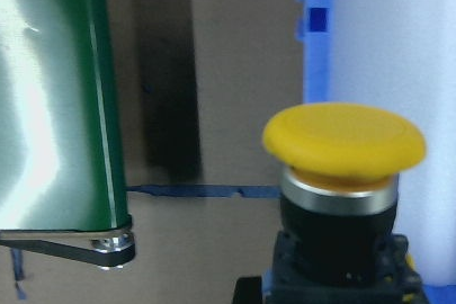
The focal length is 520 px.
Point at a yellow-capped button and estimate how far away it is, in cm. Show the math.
Location: (341, 142)
Endpoints: (265, 144), (425, 144)
Span in the image = 425 − 265 = 160 px
Physical span ≈ 4.2 cm
Depth = focal length × physical span ÷ span in the image = 520 × 4.2 ÷ 160 = 13.7 cm
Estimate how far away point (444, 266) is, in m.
0.375
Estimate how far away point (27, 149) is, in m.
0.318
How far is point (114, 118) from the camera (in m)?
0.318
